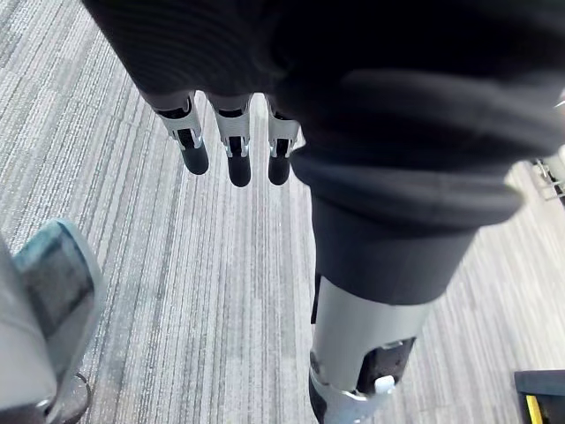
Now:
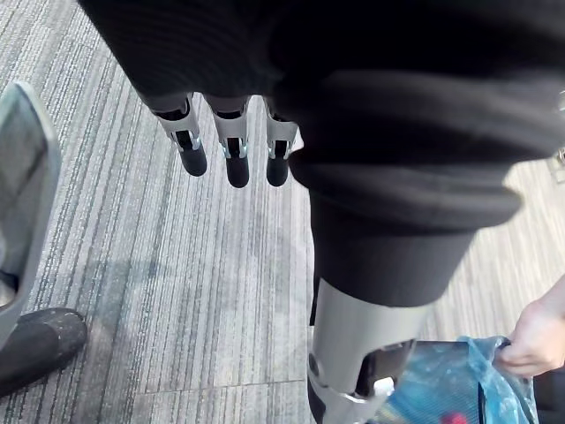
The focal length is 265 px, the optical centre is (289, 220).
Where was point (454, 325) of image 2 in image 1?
[462, 354]
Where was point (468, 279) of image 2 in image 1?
[471, 304]
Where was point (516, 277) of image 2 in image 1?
[517, 297]
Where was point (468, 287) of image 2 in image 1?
[472, 312]
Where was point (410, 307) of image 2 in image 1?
on the gripper
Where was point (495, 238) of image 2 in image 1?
[492, 259]
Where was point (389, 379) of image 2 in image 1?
on the gripper
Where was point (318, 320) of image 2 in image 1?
on the gripper
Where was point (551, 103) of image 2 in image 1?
on the gripper
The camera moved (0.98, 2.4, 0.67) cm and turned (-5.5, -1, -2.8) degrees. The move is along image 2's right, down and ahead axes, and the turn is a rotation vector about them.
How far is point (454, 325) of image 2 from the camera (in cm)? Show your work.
Match in image 1: (462, 354)
Lens distortion: small
Without the rotation = (462, 354) rotated by (5.5, 1, 2.8) degrees = (455, 333)
Shift in y = 333 − 325 = 8 px, too small to triangulate
Depth by eye ≈ 74.5 cm
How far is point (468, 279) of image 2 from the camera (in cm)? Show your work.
Match in image 1: (471, 304)
Lens distortion: small
Without the rotation = (471, 304) rotated by (5.5, 1, 2.8) degrees = (469, 286)
Shift in y = 286 − 279 = 7 px, too small to triangulate
Depth by eye ≈ 86.0 cm
